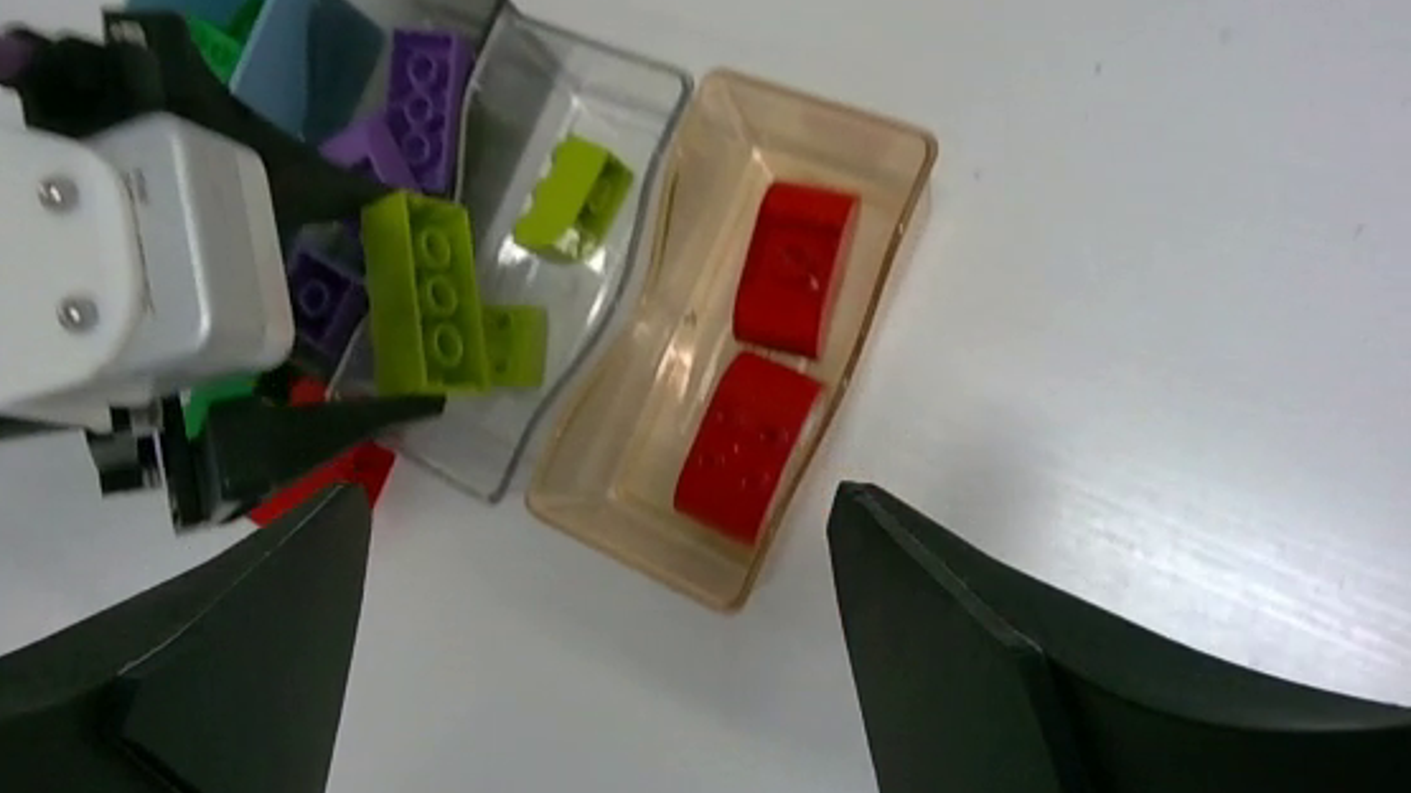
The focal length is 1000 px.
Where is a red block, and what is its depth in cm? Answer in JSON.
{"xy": [763, 397], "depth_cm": 33.4}
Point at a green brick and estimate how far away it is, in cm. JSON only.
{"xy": [413, 237], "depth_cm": 32.0}
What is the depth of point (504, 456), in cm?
40.6
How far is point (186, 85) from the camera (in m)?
0.226
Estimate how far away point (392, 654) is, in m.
0.411
